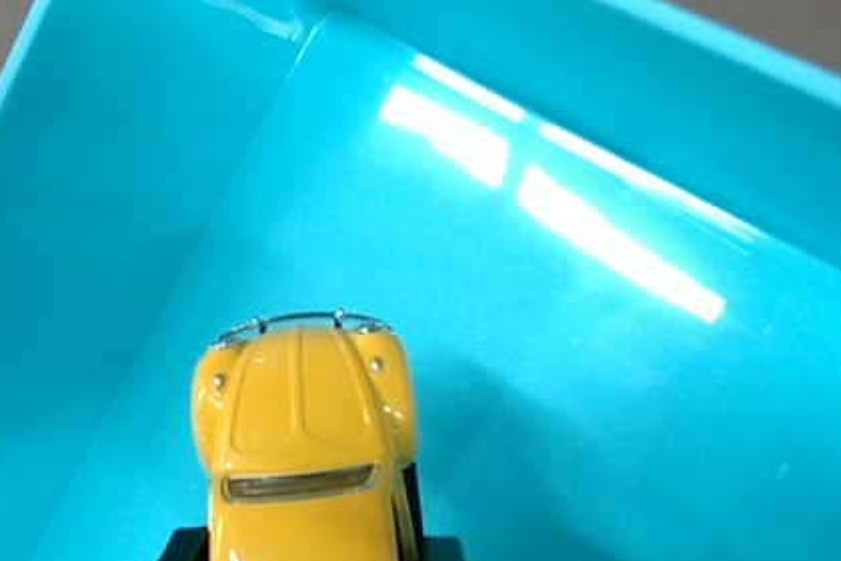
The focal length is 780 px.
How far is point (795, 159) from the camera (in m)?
0.159
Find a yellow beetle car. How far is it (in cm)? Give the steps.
Pixel: (303, 397)
Edge pixels: (211, 554), (417, 544)
Span in pixels = √((417 - 211)² + (554 - 544)²) = 206 px
Real span ≈ 3.8 cm
Depth = focal length · real span / span in pixels = 780 · 3.8 / 206 = 14.4 cm
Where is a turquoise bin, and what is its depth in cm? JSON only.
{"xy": [681, 271], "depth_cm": 22.7}
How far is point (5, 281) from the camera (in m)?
0.222
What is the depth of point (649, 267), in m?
0.231
